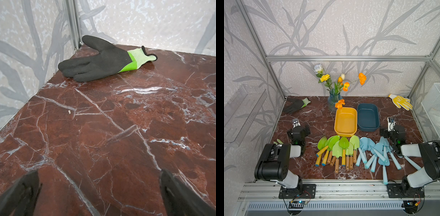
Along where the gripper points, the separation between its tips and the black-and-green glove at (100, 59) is 0.261 m.
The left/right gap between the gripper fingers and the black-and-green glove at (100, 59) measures 0.005 m right.
